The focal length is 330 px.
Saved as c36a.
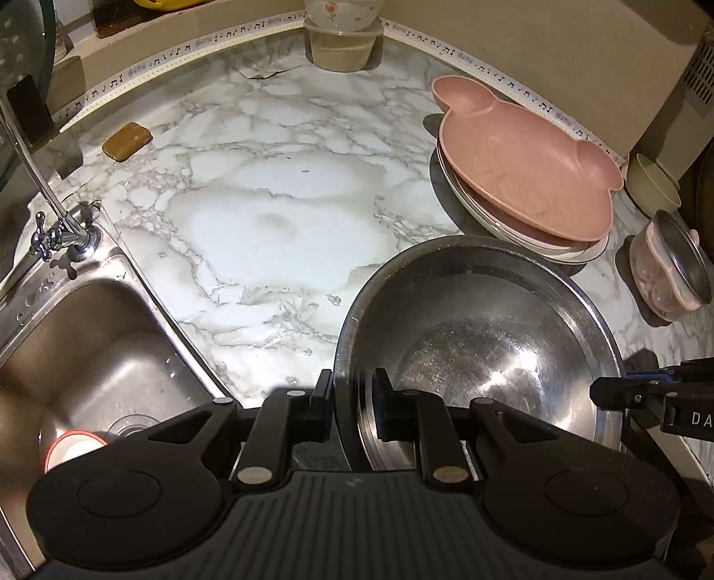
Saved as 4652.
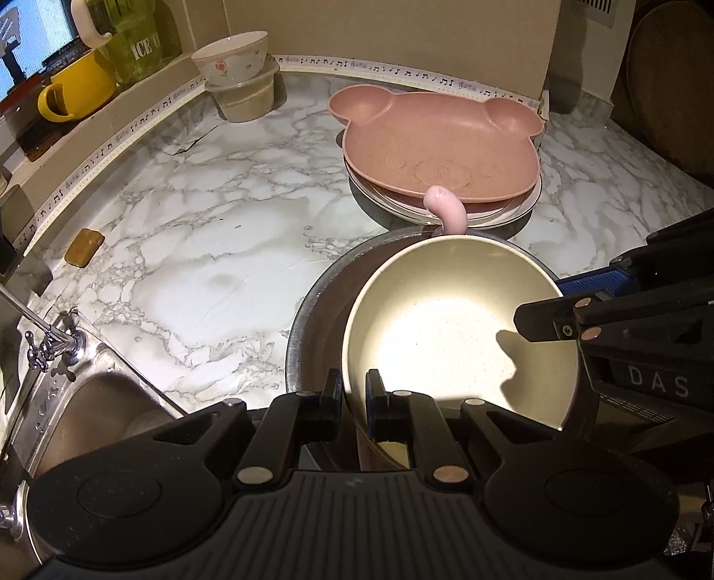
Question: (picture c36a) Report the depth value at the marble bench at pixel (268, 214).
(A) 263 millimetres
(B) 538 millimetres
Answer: (A) 263 millimetres

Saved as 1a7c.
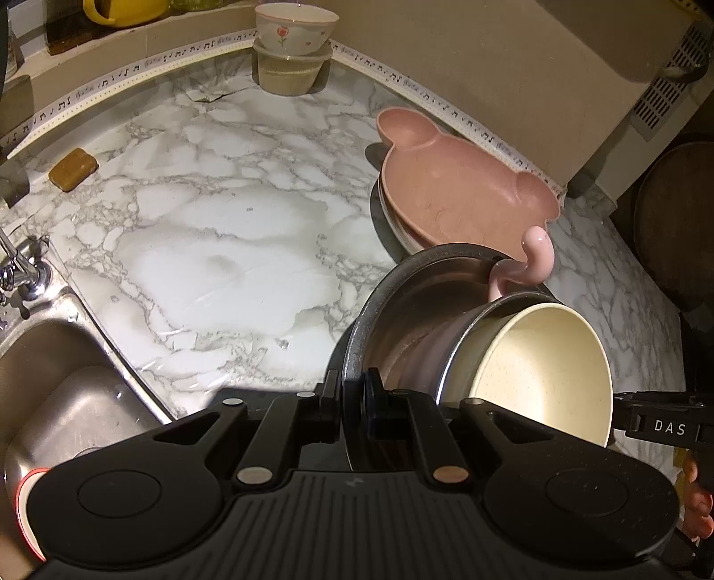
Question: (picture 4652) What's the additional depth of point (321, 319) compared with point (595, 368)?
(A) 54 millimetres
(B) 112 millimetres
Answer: (B) 112 millimetres

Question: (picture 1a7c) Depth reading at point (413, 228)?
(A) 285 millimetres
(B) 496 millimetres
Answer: (A) 285 millimetres

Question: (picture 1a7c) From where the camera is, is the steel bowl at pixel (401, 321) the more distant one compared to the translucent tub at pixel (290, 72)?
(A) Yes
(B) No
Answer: (B) No

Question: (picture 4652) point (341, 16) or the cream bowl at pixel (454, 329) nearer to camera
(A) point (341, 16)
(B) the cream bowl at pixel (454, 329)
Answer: (B) the cream bowl at pixel (454, 329)

